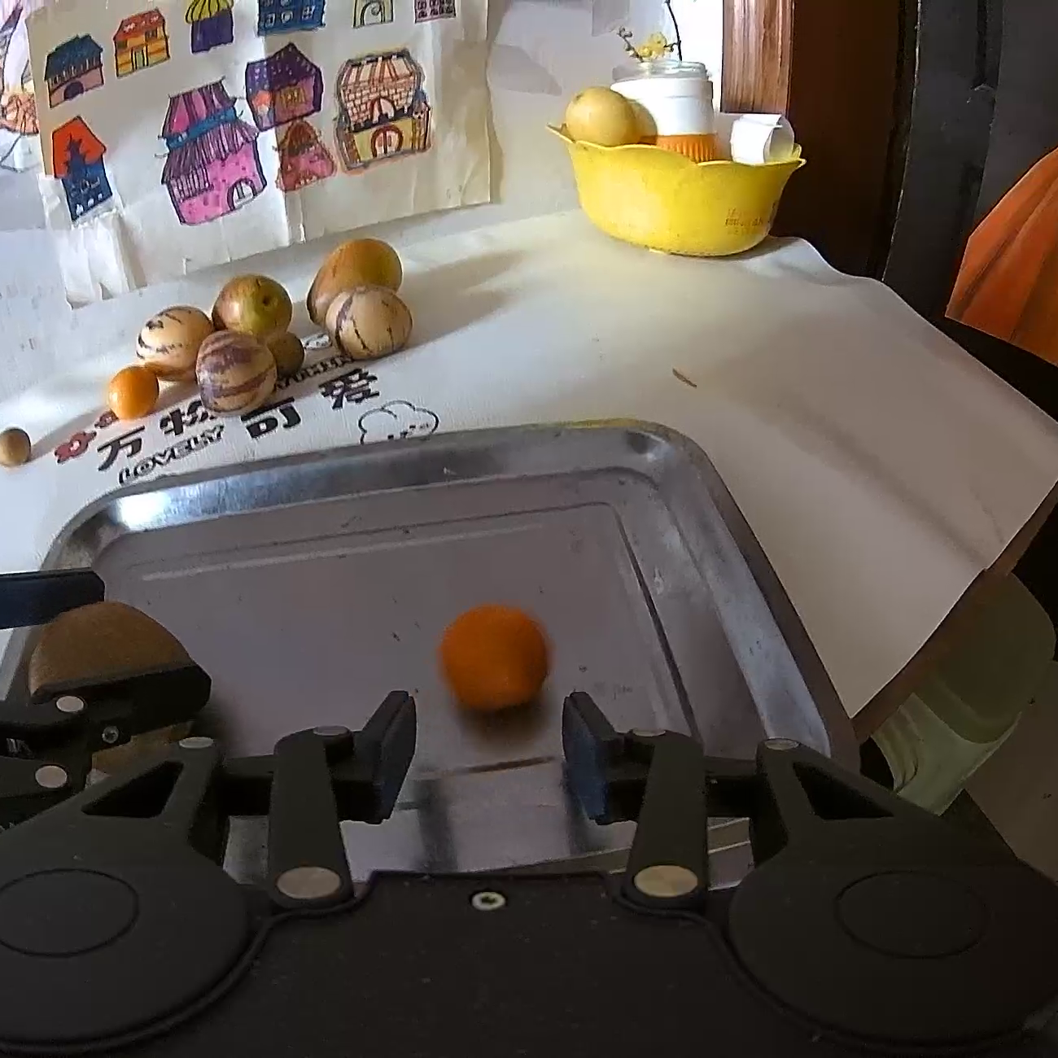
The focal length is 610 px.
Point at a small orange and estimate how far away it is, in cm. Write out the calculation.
Position in the image: (495, 654)
Opposite edges: (483, 603), (505, 714)
Apparent size = sqrt((505 - 483)**2 + (714 - 603)**2) = 113 px
Real size ~ 3.4 cm
Distance from the camera = focal length * real size / apparent size = 610 * 3.4 / 113 = 18.4 cm
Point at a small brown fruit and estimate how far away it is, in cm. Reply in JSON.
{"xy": [11, 445], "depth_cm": 30.1}
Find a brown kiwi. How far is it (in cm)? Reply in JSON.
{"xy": [103, 644], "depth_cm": 16.1}
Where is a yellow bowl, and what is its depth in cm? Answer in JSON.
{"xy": [677, 194], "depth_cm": 37.2}
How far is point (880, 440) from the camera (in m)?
0.276
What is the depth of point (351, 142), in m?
0.393
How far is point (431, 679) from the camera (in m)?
0.204
